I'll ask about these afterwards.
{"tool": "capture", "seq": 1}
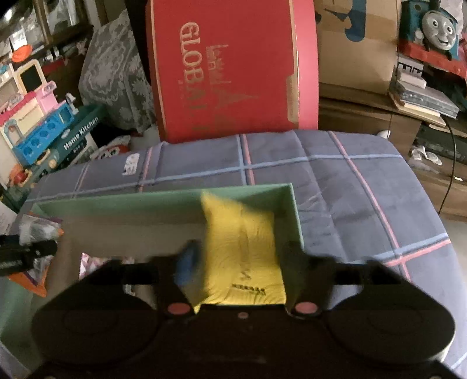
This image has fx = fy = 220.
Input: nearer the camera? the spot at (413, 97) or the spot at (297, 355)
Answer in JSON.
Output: {"estimate": "spot at (297, 355)"}
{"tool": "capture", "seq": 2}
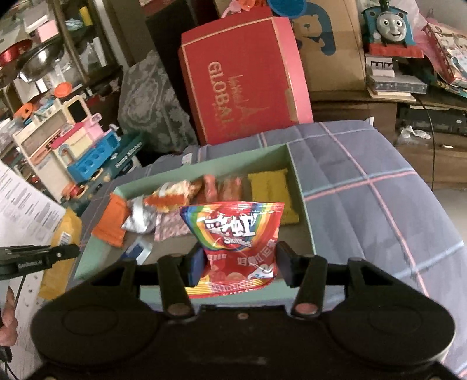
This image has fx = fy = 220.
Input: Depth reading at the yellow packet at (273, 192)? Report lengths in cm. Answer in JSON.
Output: {"estimate_cm": 33.8}
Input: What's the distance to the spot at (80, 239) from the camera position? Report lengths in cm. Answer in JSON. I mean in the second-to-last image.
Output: {"estimate_cm": 23.9}
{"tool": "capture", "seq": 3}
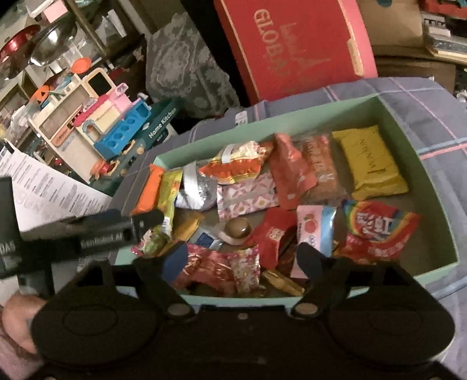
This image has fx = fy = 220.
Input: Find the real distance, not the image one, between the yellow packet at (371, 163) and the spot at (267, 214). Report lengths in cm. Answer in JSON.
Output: {"estimate_cm": 14.1}
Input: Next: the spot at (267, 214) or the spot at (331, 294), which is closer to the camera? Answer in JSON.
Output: {"estimate": "spot at (331, 294)"}
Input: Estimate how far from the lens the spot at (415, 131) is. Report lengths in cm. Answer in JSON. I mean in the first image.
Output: {"estimate_cm": 40.5}
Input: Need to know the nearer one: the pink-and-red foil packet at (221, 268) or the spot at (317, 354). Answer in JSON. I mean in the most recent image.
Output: {"estimate": "spot at (317, 354)"}
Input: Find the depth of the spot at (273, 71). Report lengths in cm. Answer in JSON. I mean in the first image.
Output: {"estimate_cm": 34.7}
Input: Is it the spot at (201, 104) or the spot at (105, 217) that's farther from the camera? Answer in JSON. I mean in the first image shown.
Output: {"estimate": "spot at (201, 104)"}
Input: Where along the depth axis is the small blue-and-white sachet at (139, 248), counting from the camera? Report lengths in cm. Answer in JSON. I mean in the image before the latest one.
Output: {"estimate_cm": 33.8}
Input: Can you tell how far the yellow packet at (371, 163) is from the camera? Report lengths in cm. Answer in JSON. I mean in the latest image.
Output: {"estimate_cm": 22.3}
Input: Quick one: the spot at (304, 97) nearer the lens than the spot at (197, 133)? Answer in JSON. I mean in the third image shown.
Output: {"estimate": true}
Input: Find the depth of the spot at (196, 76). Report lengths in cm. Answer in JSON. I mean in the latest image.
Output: {"estimate_cm": 82.4}
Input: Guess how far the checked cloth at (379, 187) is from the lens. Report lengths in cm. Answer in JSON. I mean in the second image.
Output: {"estimate_cm": 30.9}
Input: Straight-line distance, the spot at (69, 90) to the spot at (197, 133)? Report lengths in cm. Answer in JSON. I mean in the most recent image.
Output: {"estimate_cm": 70.4}
